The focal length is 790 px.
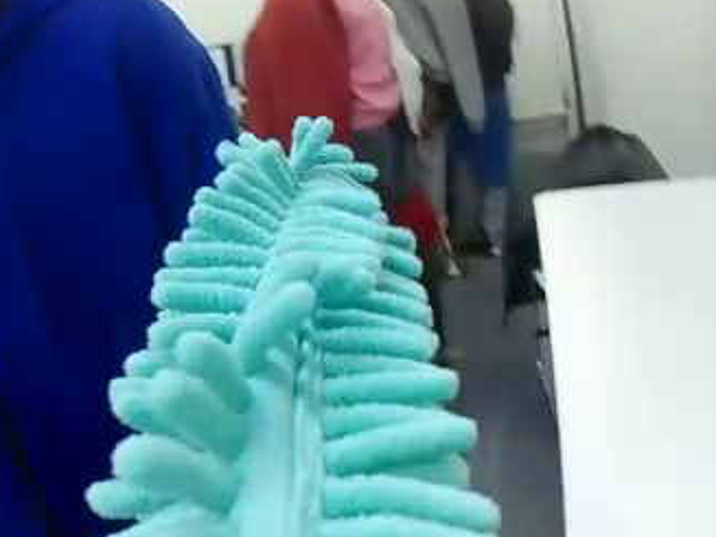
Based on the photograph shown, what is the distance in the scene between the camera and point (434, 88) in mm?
2979

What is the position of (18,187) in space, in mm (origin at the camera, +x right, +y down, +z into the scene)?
(-287, -73, 626)

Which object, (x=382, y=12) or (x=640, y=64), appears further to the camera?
(x=640, y=64)

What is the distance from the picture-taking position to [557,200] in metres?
1.556

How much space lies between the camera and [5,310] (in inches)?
25.49

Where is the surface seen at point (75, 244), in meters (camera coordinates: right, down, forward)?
(-0.240, -0.023, 0.642)

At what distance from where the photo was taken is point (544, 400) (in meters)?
2.331

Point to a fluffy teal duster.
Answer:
(301, 465)

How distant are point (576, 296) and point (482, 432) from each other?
1163mm

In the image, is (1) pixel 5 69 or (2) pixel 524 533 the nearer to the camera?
(1) pixel 5 69

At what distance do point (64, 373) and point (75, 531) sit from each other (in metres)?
0.168

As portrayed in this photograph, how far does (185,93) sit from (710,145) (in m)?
3.264

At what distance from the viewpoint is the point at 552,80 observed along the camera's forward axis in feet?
14.083

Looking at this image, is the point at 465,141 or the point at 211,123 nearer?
the point at 211,123

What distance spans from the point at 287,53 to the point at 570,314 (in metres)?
1.302

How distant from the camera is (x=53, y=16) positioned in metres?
0.628

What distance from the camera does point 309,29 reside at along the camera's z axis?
2104 millimetres

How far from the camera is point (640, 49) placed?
3309mm
